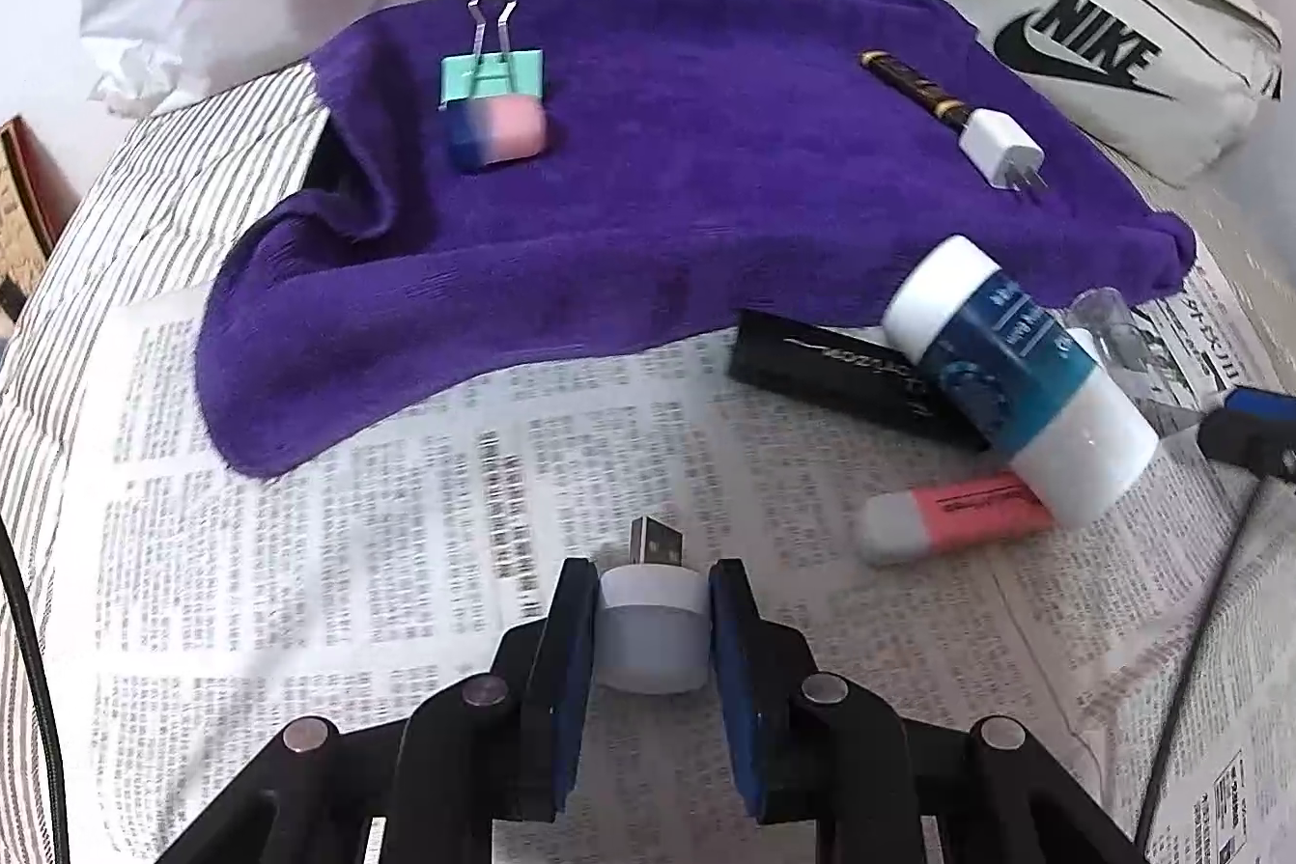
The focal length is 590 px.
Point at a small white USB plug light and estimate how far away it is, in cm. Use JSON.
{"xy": [649, 629], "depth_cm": 10.3}
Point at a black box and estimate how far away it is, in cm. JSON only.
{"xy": [842, 374], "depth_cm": 15.3}
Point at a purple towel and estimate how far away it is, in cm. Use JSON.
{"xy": [660, 162], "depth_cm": 20.2}
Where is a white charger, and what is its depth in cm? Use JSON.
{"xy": [1001, 146], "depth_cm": 20.5}
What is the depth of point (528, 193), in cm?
18.9
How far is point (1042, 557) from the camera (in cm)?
13.8
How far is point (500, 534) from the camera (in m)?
0.133
